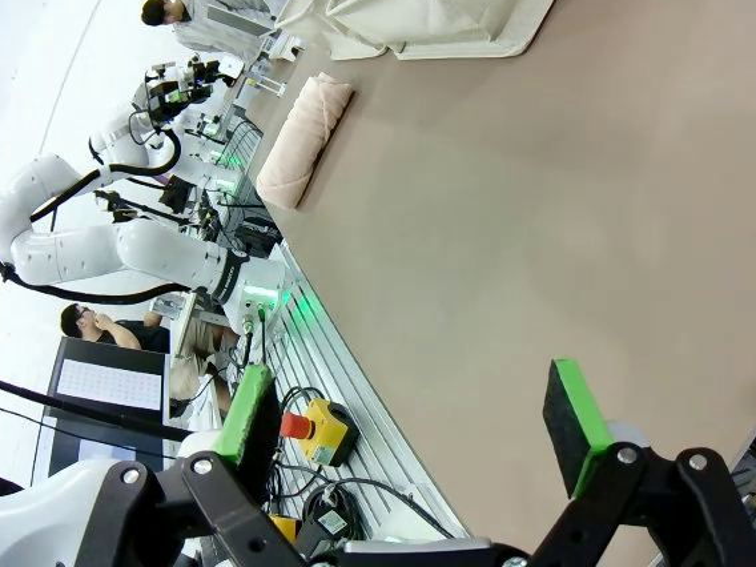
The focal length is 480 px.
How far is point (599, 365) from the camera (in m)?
0.25
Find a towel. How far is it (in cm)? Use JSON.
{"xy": [284, 177], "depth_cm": 71.0}
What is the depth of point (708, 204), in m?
0.23
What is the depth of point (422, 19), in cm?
40.8
